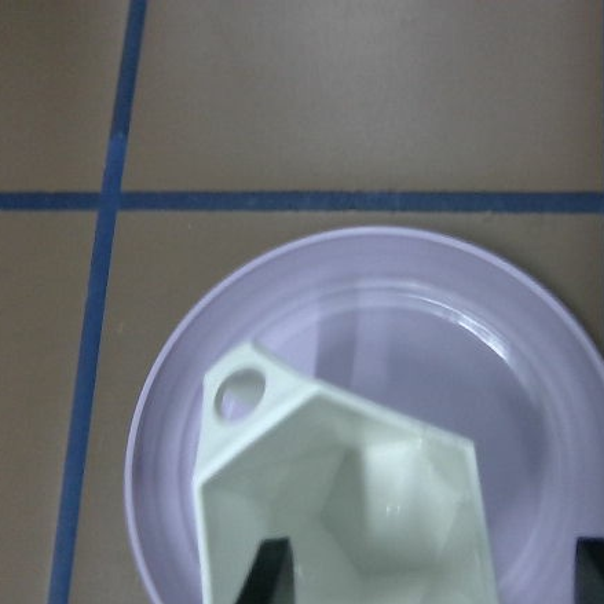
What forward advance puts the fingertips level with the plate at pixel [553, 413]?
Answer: 98mm
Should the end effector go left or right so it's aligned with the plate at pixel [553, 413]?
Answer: right
